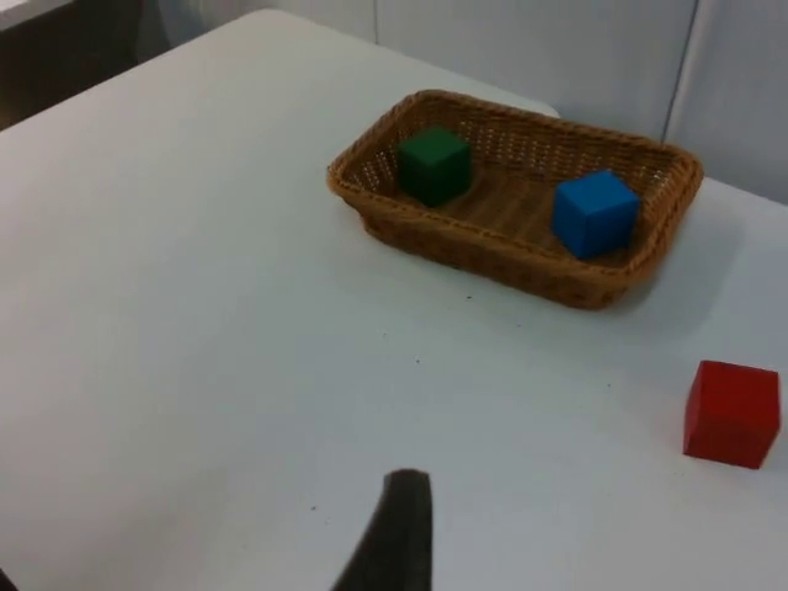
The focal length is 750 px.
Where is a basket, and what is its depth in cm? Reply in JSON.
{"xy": [490, 233], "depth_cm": 59.6}
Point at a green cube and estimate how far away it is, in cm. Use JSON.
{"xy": [434, 160], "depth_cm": 67.8}
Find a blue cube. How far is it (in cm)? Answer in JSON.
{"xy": [595, 209], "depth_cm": 61.6}
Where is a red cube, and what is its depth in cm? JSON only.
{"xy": [731, 419], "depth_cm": 48.0}
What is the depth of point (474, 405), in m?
0.56
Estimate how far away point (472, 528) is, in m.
0.49
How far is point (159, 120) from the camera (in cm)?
87.5
